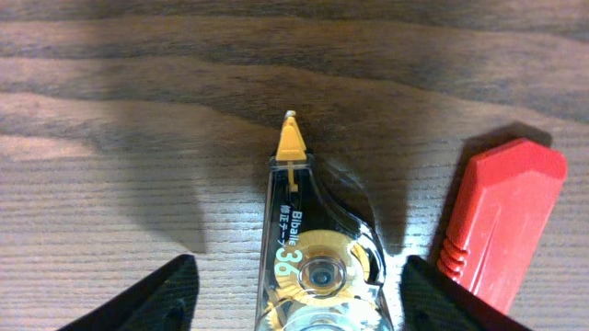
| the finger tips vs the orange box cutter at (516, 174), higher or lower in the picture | lower |
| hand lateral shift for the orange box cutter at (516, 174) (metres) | right: 0.059 |
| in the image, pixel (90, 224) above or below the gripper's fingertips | above |
